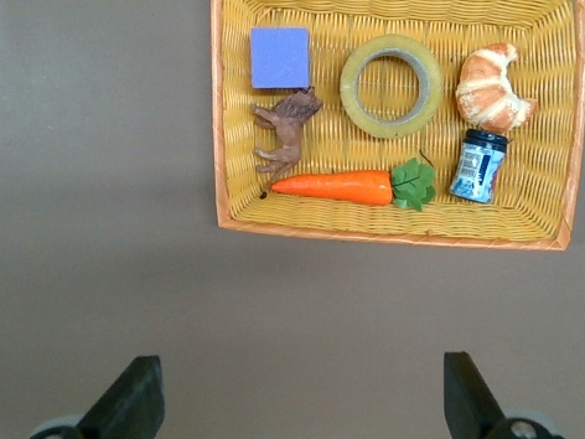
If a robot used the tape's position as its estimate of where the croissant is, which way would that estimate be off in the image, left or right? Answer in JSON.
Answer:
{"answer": "left"}
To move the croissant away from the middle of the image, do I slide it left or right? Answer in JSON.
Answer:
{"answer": "right"}
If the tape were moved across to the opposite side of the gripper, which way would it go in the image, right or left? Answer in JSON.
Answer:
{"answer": "left"}
